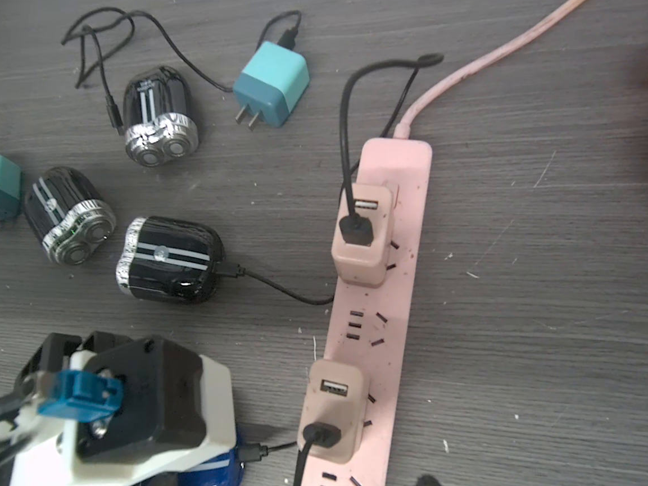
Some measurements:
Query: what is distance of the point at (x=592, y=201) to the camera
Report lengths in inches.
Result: 9.6
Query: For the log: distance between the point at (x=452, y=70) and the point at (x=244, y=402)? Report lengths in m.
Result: 0.266
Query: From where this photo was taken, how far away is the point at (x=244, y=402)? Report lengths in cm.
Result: 24.2
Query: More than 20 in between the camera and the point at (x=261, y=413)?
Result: No.
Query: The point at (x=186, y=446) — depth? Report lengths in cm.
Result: 12.3
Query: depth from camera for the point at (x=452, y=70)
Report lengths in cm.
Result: 29.3
